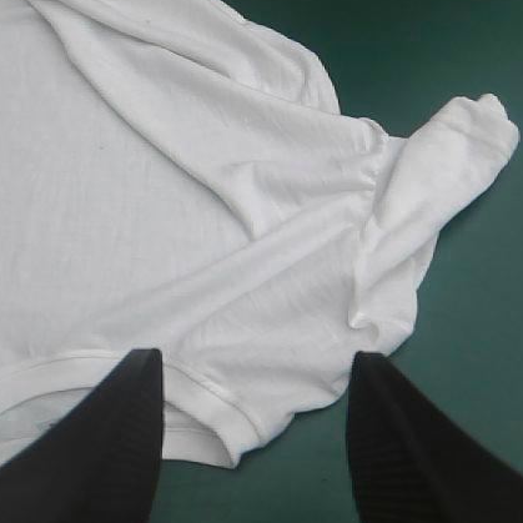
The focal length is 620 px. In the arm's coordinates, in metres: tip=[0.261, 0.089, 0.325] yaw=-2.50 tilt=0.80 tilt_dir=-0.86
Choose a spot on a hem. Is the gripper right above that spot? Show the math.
Hem: pixel (214, 405)
Going straight down, the gripper lands at: (278, 477)
Error right in the picture ≈ -0.035 m
Error up in the picture ≈ 0.036 m
Picture right, in the arm's axes = (cos(yaw), sin(yaw)) = (cos(-2.50), sin(-2.50)) = (-0.801, -0.598)
Picture up, in the arm's axes = (-sin(yaw), cos(yaw)) = (0.598, -0.801)
Move = error right × picture right + error up × picture up = -0.035 × (-0.801, -0.598) + 0.036 × (0.598, -0.801) = (0.050, -0.008) m
New position = tip + move = (0.261, 0.089) + (0.050, -0.008) = (0.311, 0.081) m
Distance to move = √(0.050² + (-0.008)²) = 0.051 m
Lined up (within 0.02 m)? 0.051 ≥ 0.02, so no
